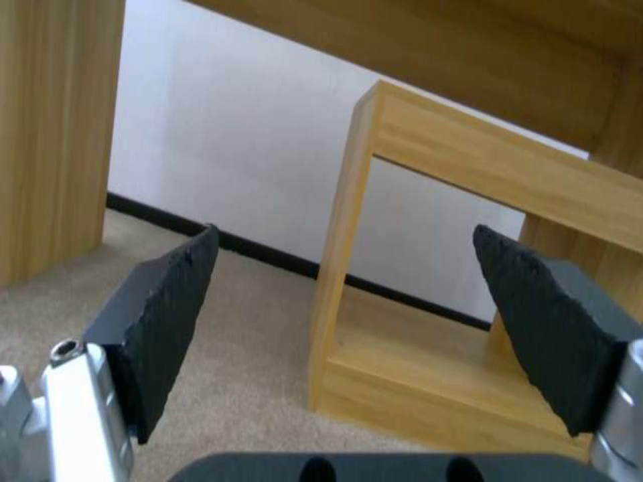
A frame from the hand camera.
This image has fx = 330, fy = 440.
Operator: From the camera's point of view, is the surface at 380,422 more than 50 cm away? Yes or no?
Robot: yes
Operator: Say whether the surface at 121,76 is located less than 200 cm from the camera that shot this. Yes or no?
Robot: yes
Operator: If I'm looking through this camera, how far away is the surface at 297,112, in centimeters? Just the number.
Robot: 120.6
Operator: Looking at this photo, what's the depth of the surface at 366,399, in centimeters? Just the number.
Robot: 66.7
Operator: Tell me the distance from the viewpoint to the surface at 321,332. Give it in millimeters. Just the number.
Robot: 697
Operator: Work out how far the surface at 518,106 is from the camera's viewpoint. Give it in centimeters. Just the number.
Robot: 87.8
